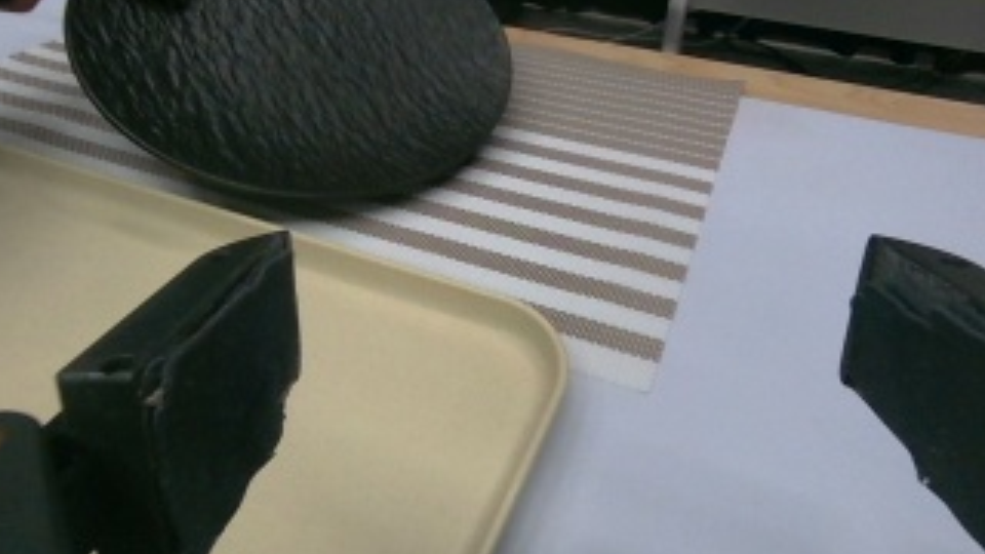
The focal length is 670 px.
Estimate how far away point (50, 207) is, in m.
0.29
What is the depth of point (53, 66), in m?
0.42
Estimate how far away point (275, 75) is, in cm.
32.8
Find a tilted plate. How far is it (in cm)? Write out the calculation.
Position in the image: (290, 50)
Endpoints: (69, 49), (509, 49)
Apparent span = 509 - 69 = 440 px
Physical span ~ 21.5 cm
Depth = focal length * physical span / apparent span = 670 * 21.5 / 440 = 32.7 cm
